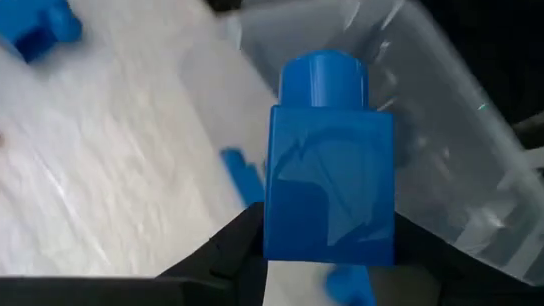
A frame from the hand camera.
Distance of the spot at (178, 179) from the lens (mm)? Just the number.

290

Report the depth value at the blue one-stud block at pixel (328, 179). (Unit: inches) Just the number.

3.0

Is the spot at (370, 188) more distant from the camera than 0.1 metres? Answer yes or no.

No.

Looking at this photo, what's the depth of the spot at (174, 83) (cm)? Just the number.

32.2

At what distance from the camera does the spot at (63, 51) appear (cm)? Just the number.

30.2

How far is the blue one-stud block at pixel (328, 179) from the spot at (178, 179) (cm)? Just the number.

23.6

